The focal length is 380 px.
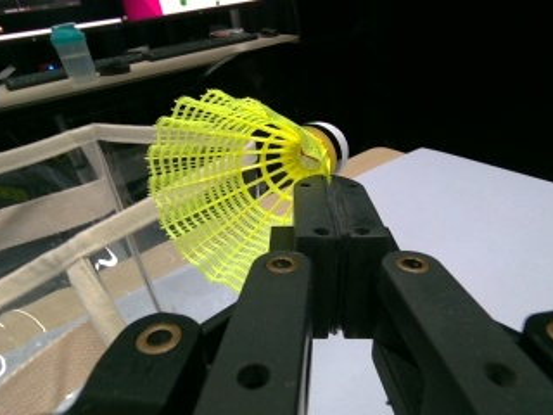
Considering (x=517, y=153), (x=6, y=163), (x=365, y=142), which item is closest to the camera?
(x=6, y=163)

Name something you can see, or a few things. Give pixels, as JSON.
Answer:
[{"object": "shuttlecock", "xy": [228, 185]}]

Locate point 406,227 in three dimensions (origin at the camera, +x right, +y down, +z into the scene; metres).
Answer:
(0.159, 0.024, 0.447)

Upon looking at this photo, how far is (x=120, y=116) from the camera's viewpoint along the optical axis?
1.46 m

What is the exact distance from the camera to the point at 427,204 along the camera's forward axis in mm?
483

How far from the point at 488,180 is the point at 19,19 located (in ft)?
4.98

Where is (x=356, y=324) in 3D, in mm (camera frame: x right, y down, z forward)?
(19, 27, 85)

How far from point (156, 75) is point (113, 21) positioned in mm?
591

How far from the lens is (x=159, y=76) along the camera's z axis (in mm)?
1033

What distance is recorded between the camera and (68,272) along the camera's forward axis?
0.546 feet

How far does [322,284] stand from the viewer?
0.08 m

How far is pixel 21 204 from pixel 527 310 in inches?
15.84

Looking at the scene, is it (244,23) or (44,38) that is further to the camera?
(244,23)

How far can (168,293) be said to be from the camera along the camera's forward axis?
40.9 centimetres

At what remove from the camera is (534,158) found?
92.3cm

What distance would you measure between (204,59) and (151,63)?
0.22m

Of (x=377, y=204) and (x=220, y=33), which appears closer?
(x=377, y=204)

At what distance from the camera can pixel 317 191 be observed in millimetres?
114
